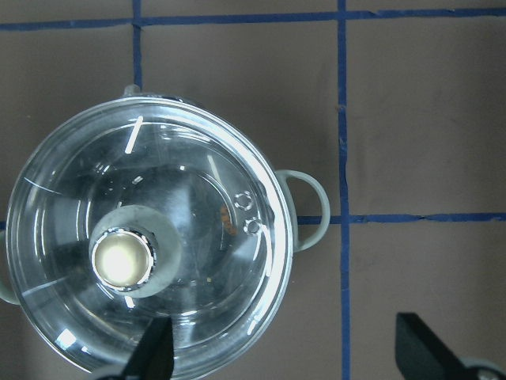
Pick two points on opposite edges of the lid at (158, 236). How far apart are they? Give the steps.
Physical size ≈ 24.2 cm
Edges: (7, 222), (291, 250)
Size in pixels = √((291 - 7)² + (250 - 222)²) = 285 px
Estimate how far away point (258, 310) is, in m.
0.313
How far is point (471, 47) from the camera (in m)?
0.423
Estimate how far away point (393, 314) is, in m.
0.438
